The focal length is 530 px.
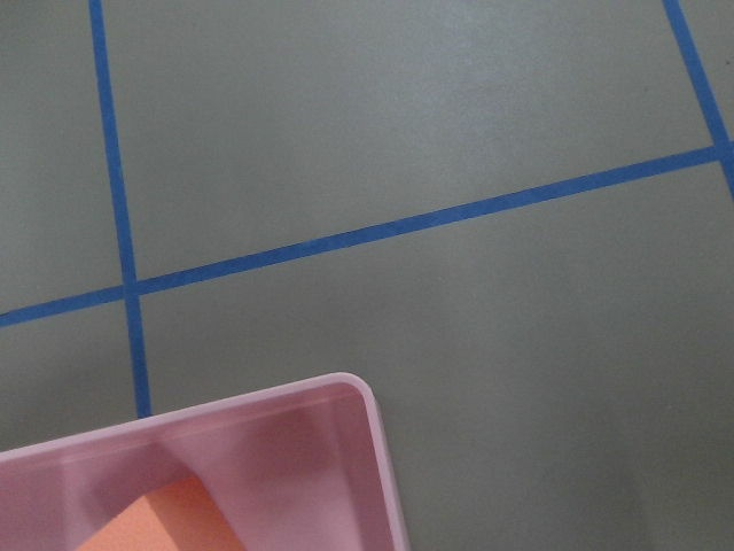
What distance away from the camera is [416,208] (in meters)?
0.348

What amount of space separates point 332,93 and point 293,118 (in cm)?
3.2

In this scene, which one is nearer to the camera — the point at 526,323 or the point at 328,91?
the point at 526,323

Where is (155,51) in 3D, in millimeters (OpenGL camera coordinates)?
(-157, 165, -391)

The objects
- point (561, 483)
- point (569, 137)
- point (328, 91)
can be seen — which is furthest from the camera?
point (328, 91)

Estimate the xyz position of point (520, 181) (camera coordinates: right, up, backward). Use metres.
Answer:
(0.099, 0.060, -0.344)

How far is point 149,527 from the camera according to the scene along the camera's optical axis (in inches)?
10.45

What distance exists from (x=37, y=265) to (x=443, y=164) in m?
0.290

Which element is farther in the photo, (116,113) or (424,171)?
(116,113)

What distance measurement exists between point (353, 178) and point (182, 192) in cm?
12.0

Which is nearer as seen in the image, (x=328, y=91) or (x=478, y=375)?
(x=478, y=375)

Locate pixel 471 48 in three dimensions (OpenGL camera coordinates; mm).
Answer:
(72, 155, -364)

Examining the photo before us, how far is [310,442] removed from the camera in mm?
324

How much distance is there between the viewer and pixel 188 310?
35.3cm

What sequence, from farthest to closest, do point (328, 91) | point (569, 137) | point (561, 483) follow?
point (328, 91) > point (569, 137) > point (561, 483)

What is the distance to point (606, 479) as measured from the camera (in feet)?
1.011

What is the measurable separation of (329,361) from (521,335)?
12.1 centimetres

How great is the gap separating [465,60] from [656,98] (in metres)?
0.127

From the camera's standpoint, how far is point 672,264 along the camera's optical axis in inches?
12.79

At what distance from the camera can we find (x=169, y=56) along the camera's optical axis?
0.389 m

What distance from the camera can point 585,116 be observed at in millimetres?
347

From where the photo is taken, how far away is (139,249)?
1.195ft

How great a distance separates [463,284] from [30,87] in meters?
0.353
